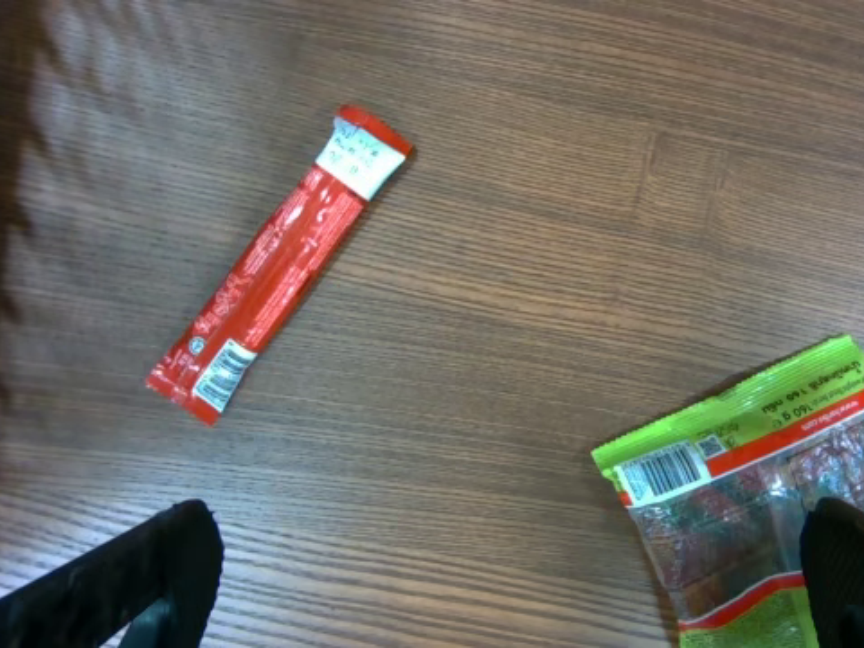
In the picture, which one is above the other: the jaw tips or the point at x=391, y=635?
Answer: the jaw tips
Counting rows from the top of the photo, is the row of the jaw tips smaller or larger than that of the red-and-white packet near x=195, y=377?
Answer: larger
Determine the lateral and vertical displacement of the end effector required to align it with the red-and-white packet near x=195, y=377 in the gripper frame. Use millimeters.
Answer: left 139 mm / down 60 mm
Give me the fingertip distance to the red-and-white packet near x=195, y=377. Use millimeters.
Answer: ~210 mm
